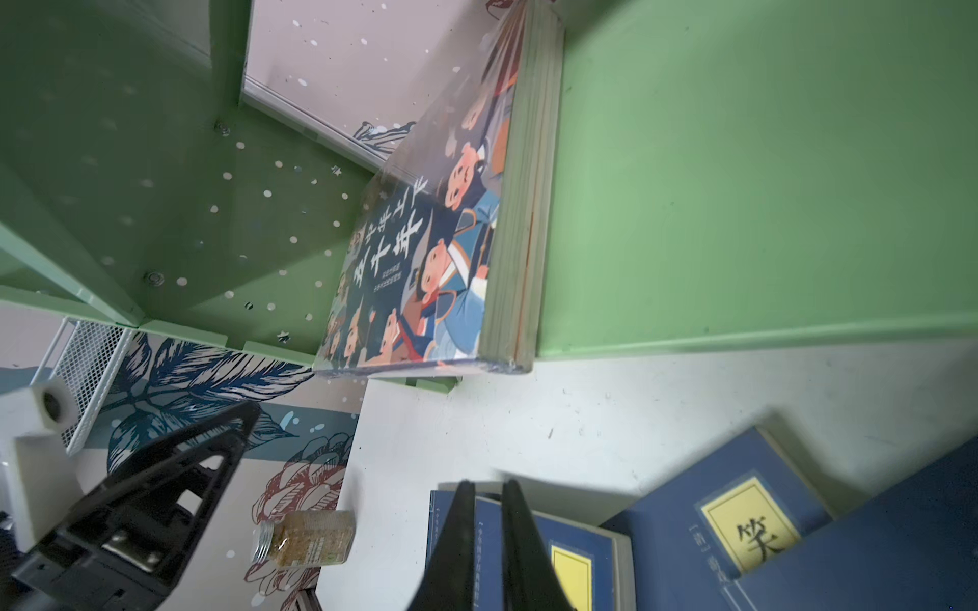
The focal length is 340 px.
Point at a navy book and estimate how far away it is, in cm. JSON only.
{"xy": [728, 514], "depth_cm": 15.9}
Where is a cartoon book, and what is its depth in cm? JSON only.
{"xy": [436, 302], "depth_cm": 14.6}
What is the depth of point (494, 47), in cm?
18.0
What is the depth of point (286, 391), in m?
0.599
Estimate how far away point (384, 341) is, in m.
0.179
